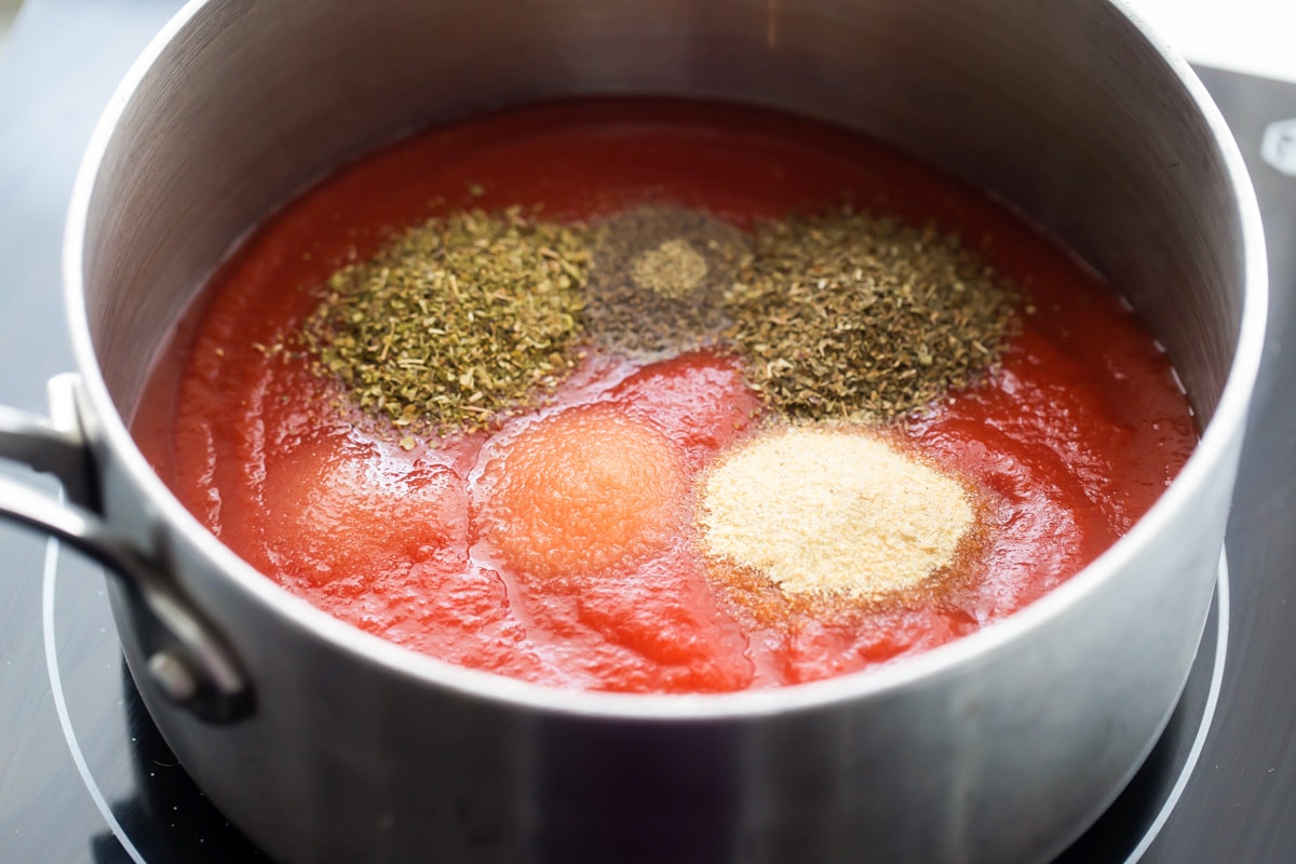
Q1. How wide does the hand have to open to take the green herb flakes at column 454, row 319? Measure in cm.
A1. approx. 4.6 cm

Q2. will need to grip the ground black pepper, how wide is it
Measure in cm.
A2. approx. 2.9 cm

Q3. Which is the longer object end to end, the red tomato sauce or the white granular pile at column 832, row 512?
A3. the red tomato sauce

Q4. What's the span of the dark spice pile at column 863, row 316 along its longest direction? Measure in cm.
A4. approx. 4.6 cm

